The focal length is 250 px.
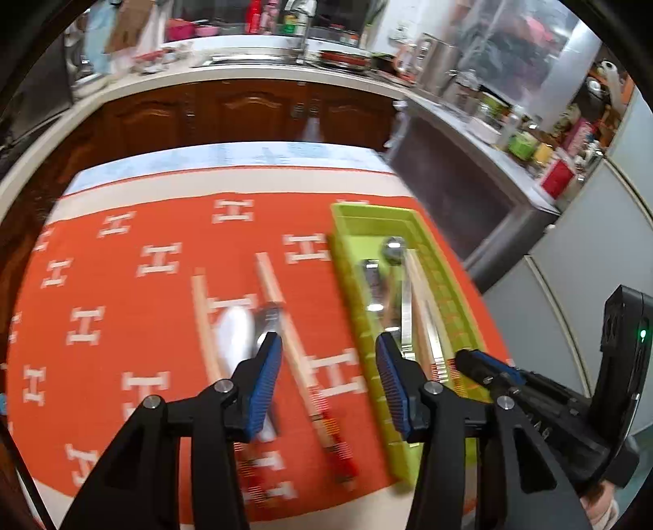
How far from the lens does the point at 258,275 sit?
0.856 feet

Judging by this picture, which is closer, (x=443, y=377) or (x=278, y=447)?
(x=278, y=447)

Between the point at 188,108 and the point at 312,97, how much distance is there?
0.41m

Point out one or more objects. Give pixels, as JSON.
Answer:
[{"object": "chopstick", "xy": [285, 322]}]

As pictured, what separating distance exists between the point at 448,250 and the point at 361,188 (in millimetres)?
175

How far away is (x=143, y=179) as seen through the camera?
31.0cm

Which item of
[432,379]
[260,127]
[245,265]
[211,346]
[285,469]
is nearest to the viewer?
[285,469]

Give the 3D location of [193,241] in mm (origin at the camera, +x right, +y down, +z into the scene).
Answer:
(-156, -41, 266)

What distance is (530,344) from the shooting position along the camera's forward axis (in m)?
0.46

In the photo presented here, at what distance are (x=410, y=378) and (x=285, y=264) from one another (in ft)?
0.70

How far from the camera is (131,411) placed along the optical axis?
147 millimetres

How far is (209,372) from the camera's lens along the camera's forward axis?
19.0cm

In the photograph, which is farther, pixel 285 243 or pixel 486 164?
pixel 486 164

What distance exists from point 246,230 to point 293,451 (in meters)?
0.25

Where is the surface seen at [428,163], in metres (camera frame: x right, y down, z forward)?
(0.349, -0.381, 0.735)

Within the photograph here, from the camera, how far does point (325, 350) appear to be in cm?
23.1

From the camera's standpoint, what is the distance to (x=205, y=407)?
0.07 m

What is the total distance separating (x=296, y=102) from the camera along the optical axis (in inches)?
27.38
